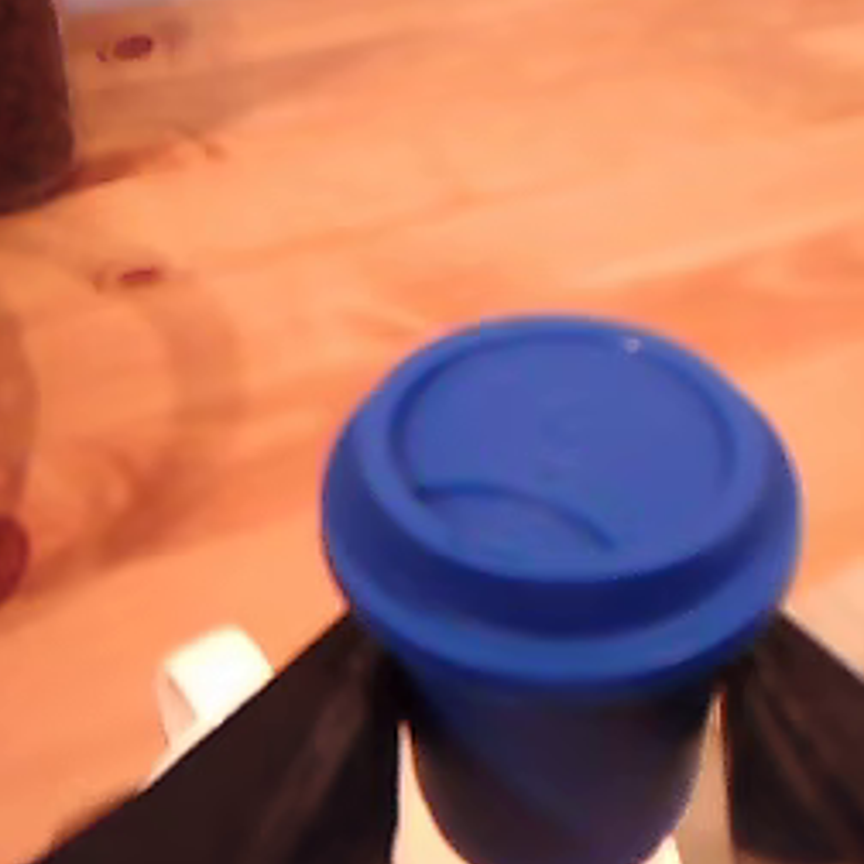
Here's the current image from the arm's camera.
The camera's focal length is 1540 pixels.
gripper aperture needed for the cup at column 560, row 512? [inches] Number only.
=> 1.2
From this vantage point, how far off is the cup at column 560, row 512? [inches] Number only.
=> 4.3
